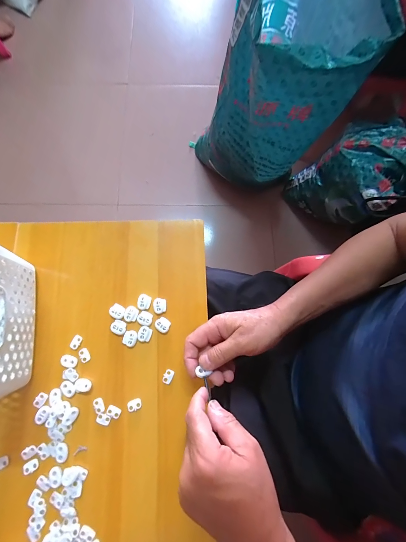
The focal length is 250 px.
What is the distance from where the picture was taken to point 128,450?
32.7 cm

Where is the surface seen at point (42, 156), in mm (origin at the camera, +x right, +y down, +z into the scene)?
(-760, -544, 1167)

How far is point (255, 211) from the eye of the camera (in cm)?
101.5

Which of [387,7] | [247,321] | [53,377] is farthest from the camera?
[387,7]

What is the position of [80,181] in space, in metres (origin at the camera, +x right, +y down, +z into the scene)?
(-0.568, -0.416, 1.139)

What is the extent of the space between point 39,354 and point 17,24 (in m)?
1.683

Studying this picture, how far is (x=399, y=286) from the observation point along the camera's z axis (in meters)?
0.337

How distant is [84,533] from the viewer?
0.999ft

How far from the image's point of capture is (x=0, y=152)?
1.124 metres

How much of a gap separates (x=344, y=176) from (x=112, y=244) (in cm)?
70.3

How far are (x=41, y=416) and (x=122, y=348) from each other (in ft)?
0.429

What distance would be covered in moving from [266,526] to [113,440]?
0.215 meters

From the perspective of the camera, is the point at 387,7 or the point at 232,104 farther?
the point at 232,104

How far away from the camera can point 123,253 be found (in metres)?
0.390

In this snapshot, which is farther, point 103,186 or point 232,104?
point 103,186

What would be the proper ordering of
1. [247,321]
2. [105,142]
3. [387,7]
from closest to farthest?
[247,321] → [387,7] → [105,142]

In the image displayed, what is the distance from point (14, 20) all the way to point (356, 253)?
1.808 metres

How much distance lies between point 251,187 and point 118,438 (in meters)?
0.865

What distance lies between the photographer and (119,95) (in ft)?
3.442

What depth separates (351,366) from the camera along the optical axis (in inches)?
12.38

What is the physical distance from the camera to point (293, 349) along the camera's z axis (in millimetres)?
393

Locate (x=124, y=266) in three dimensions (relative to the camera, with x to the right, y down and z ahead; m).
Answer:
(-0.123, -0.007, 0.387)

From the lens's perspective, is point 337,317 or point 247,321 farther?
point 337,317
